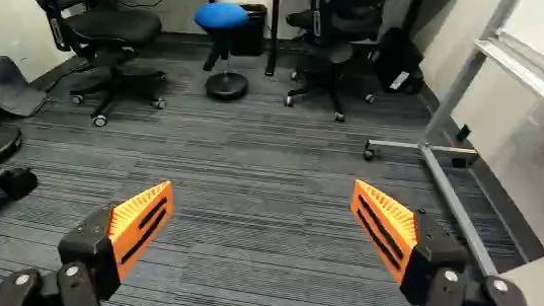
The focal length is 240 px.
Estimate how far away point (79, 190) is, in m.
1.166
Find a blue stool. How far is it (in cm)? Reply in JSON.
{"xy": [219, 18], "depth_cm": 139.4}
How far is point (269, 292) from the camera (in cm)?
85.8
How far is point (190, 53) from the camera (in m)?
2.366
